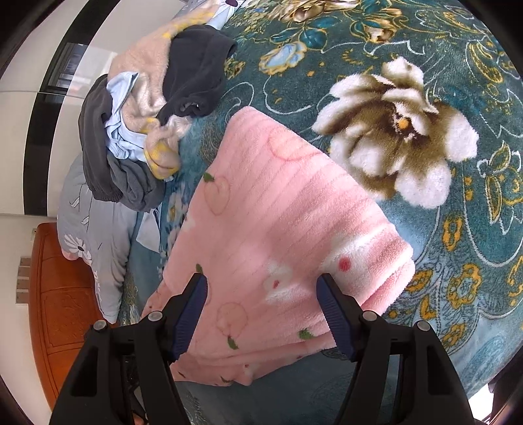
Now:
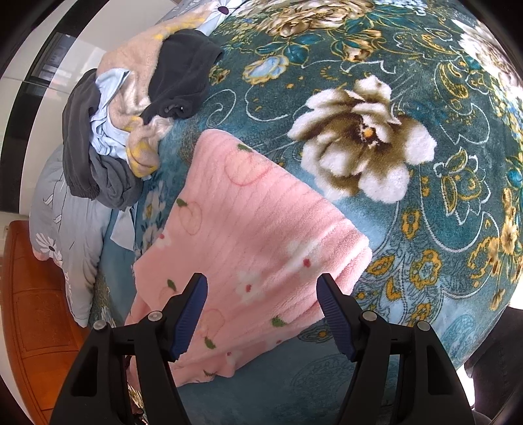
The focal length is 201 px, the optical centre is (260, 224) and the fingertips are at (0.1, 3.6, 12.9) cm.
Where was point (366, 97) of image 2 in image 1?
[396, 82]
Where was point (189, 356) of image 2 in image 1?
[208, 356]
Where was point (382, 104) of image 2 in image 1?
[415, 89]
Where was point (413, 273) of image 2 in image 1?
[451, 290]
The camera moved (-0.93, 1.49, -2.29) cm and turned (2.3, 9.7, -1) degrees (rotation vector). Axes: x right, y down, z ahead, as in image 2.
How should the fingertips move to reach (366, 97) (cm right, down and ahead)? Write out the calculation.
Match in image 1: (396, 82)
Lens distortion: too large to triangulate
Estimated depth ≈ 17.4 cm
Right of the camera ≈ 12.3 cm
Down from the camera ≈ -14.8 cm
Offset = (right, down, depth) - fingertips = (12.3, -14.8, 17.4) - (0.1, 3.6, 12.9) = (12.2, -18.4, 4.5) cm
Between the fingers? no
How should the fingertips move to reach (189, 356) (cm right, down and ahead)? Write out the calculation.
Match in image 1: (208, 356)
Lens distortion: too large to triangulate
Estimated depth ≈ 18.3 cm
Right of the camera ≈ -8.3 cm
Down from the camera ≈ 15.2 cm
Offset = (right, down, depth) - fingertips = (-8.3, 15.2, 18.3) - (0.1, 3.6, 12.9) = (-8.4, 11.6, 5.4) cm
Between the fingers? no
